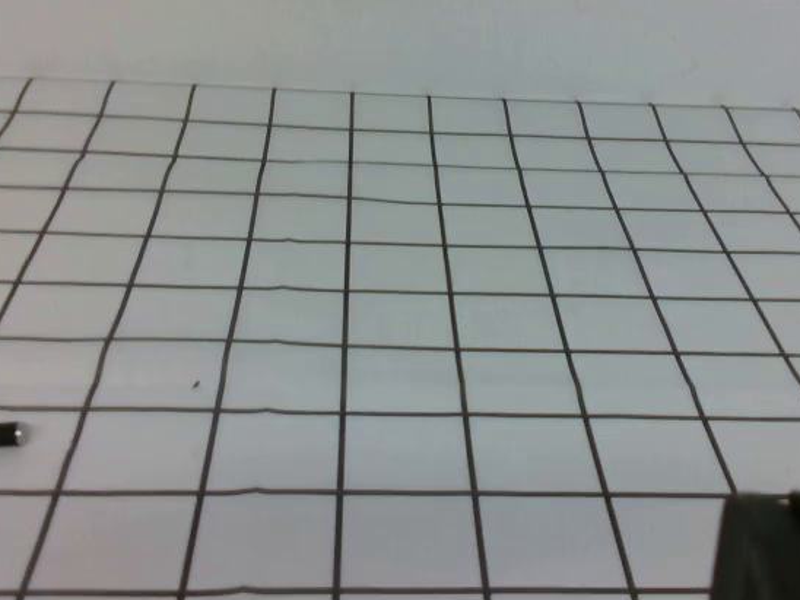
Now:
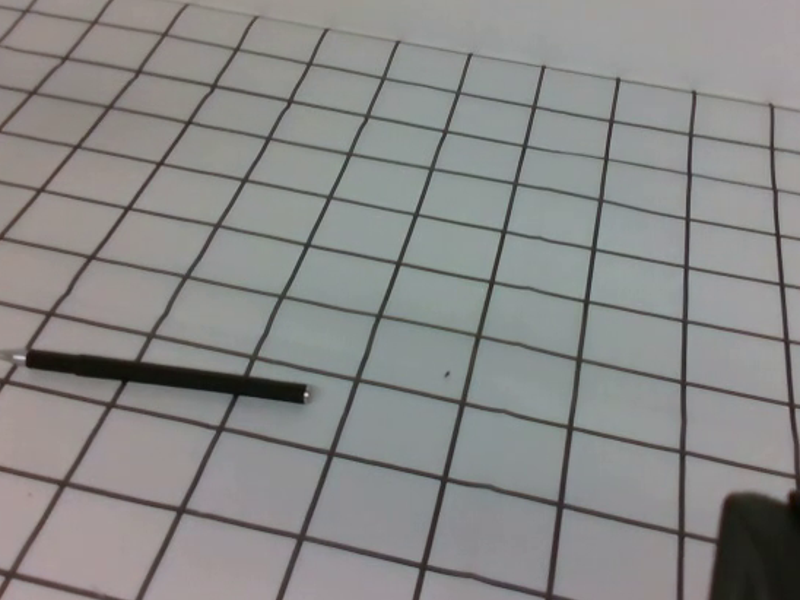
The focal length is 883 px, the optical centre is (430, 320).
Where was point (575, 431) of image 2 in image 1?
[349, 415]
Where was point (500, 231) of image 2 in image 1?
[244, 239]
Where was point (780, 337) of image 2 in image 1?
[546, 293]
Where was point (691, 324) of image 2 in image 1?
[457, 295]
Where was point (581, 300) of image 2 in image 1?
[341, 290]
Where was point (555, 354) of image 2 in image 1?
[318, 344]
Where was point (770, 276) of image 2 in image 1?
[527, 242]
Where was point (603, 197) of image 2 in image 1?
[352, 195]
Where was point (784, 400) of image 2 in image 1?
[559, 348]
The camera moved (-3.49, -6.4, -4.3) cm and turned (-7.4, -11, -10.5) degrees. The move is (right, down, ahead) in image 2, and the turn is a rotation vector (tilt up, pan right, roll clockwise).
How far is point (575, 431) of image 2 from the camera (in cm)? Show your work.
In image 1: (349, 415)
Lens distortion: small
Without the rotation = (349, 415) rotated by (7.4, 11, 10.5) degrees = (513, 300)
Shift in y = 300 - 431 = -131 px
Pixels from centre = 300 - 320 = -20 px
Depth = (focal length * move down - pixels from centre * move ahead) / shift = (883 * (-6.4) - (-20) * (-4.3)) / (-131) = (-5651.2 - 86) / (-131) = -5737.2 / (-131) = 43.8 cm
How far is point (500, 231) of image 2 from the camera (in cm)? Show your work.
In image 1: (244, 239)
Lens distortion: small
Without the rotation = (244, 239) rotated by (7.4, 11, 10.5) degrees = (442, 108)
Shift in y = 108 - 231 = -123 px
Pixels from centre = 108 - 320 = -212 px
Depth = (focal length * move down - pixels from centre * move ahead) / shift = (883 * (-6.4) - (-212) * (-4.3)) / (-123) = (-5651.2 - 911.6) / (-123) = -6562.8 / (-123) = 53.4 cm
